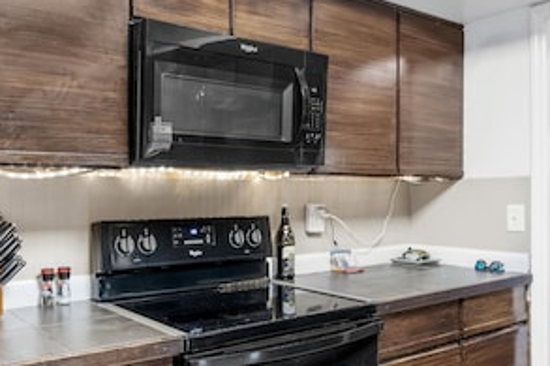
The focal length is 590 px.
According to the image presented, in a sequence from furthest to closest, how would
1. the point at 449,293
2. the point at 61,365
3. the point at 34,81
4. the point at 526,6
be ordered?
the point at 526,6 > the point at 449,293 > the point at 34,81 > the point at 61,365

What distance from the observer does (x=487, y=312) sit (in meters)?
2.49

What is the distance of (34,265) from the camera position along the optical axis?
1836mm

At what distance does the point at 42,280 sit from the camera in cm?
181

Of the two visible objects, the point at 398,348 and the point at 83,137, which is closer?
the point at 83,137

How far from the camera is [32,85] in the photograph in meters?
1.54

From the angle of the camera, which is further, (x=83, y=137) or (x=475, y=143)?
(x=475, y=143)

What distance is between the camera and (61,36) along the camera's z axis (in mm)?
1589

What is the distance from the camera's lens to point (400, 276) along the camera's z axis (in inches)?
101

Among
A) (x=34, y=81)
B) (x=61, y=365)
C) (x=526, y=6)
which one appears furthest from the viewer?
(x=526, y=6)

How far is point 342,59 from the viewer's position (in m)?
2.36

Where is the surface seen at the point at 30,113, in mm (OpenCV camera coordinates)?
(-660, -188, 1534)

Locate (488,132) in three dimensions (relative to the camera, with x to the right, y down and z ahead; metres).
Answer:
(0.98, -0.24, 2.84)

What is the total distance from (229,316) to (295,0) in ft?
3.83

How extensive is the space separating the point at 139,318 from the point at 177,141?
53cm

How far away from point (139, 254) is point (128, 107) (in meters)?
0.53

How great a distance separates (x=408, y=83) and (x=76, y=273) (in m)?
1.61

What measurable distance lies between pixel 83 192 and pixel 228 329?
0.74m

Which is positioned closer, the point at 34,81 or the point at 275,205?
the point at 34,81

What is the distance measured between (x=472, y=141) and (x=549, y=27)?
0.59 m

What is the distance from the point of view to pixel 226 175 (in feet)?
7.52

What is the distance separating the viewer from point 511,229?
9.09 ft

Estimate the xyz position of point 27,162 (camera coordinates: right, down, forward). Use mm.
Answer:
(-669, -56, 1533)
